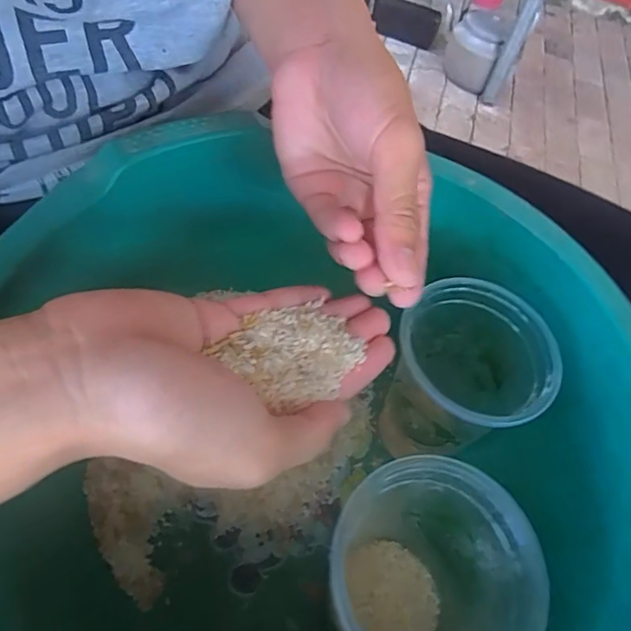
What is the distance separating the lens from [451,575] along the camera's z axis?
0.997 ft

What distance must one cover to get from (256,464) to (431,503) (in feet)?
0.41

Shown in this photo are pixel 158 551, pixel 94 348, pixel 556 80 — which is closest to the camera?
pixel 94 348

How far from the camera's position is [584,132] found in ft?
4.83

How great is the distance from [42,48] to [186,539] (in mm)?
294

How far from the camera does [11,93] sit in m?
0.29

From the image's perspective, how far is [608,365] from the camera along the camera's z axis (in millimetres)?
288

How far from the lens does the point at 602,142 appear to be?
1453mm

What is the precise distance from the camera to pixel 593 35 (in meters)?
1.83

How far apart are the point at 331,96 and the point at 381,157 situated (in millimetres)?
41

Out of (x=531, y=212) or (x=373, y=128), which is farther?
(x=531, y=212)

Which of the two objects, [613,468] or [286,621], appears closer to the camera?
[613,468]

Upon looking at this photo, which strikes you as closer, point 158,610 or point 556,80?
point 158,610

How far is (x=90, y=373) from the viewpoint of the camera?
176 mm

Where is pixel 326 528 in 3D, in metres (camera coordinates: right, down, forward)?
(0.009, 0.137, 0.356)

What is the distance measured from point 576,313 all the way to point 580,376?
0.04m

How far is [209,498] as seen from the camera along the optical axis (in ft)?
1.16

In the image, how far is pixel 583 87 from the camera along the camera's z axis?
160.4 cm

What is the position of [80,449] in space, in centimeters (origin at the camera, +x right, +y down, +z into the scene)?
(-7.3, 4.1, 17.5)

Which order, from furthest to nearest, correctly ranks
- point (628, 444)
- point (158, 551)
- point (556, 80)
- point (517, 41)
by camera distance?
point (556, 80), point (517, 41), point (158, 551), point (628, 444)

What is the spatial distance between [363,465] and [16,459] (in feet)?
0.83

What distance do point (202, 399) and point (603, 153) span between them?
5.220 feet

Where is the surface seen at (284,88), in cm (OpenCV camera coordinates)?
(-1.5, -11.7, 26.6)
